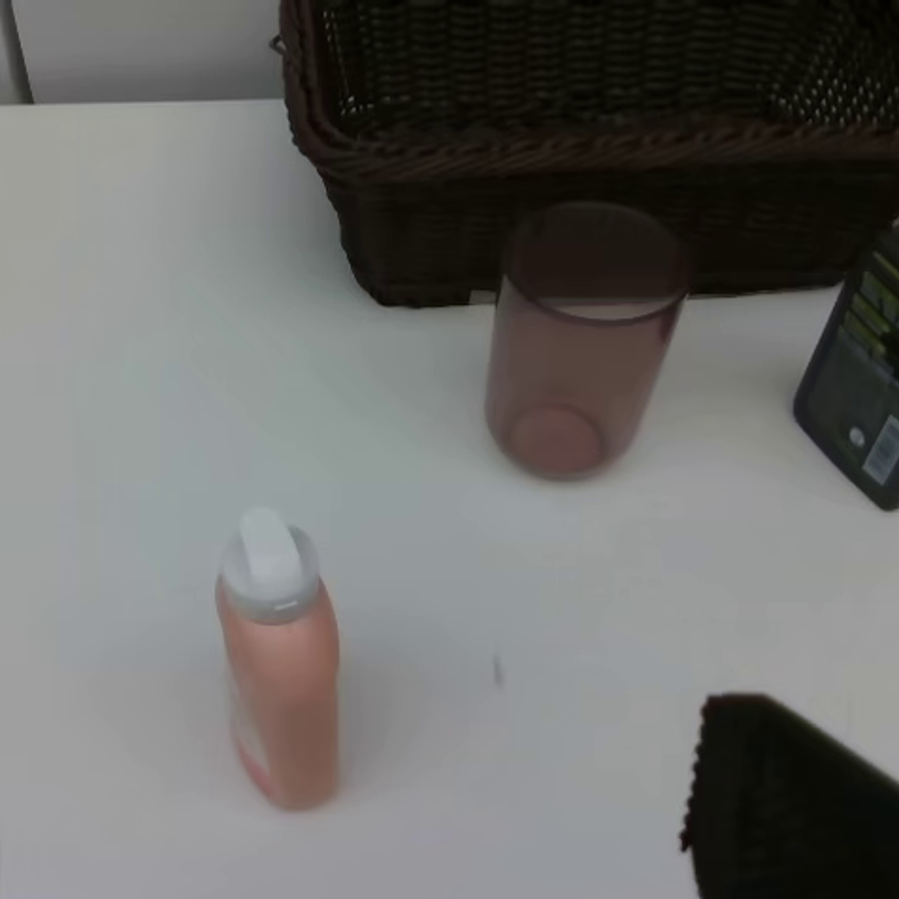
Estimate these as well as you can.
Q: Would turning the camera to the right make the pink bottle @ (272,598) drift toward the edge of the frame? Answer in JSON.
A: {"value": "yes"}
Q: With pixel columns counted from the left edge, is the dark basket @ (700,146)'s column minus the centre column negative or positive? Answer in JSON.
A: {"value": "positive"}
Q: Using clock directions with 12 straight ahead, is the pink bottle @ (272,598) nearer 9 o'clock or 3 o'clock for someone in front of the camera facing it? Answer in JSON.
A: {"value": "3 o'clock"}
